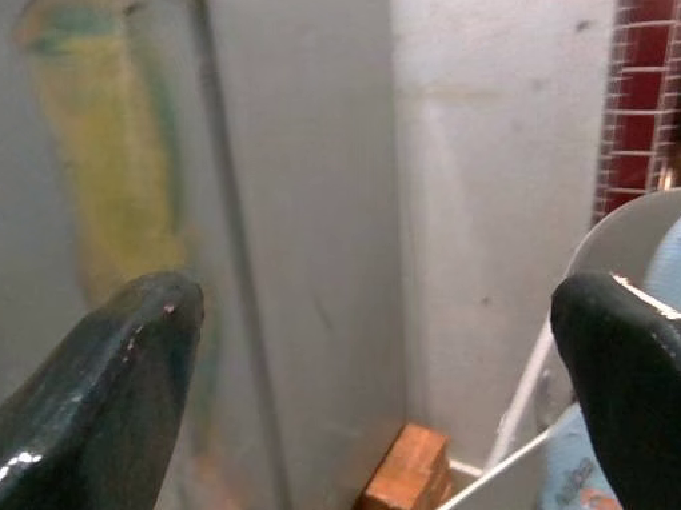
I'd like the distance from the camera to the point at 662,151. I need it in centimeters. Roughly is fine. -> 66 centimeters
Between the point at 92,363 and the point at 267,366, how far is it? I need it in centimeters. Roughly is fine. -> 57 centimeters
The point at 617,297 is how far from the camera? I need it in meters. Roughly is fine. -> 0.08 meters
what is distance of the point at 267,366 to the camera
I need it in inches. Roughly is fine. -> 24 inches
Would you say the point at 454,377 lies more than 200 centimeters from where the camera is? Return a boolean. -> False
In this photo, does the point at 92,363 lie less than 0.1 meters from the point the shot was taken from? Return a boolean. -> True
